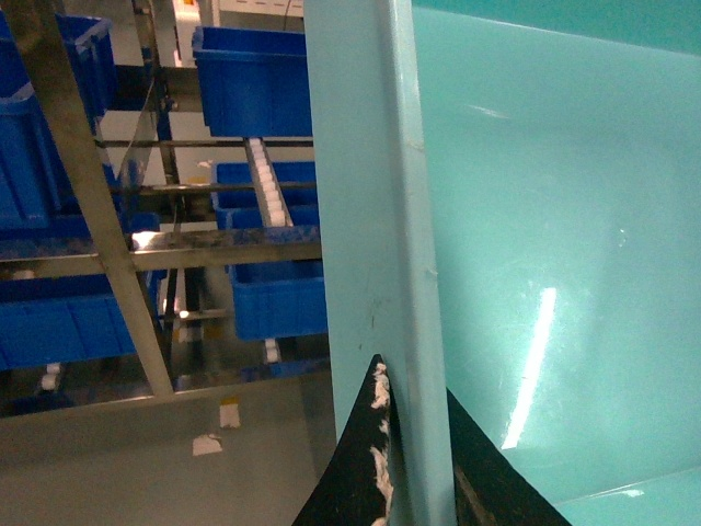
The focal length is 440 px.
which one closer to camera, the point at x=479, y=480 or the point at x=604, y=46?

It looks like the point at x=479, y=480 is nearer.

What's the z-distance of the point at x=666, y=204 from the camera?

Estimated at 21.4 cm.

What's the camera's distance to the point at x=429, y=263?

It's 6.9 cm away.

What's the z-distance of the point at x=527, y=38 from the camera?

I'd say 20.3 cm.

Which is at less depth: the point at x=542, y=70 or the point at x=443, y=478?

The point at x=443, y=478 is nearer the lens.

Quick check: how far is the point at x=527, y=38 from the point at x=479, y=480?

About 20.4 cm, straight-line.

What is the direct line distance between the point at x=542, y=70 and the point at x=604, y=46?

Straight line: 4.0 cm.

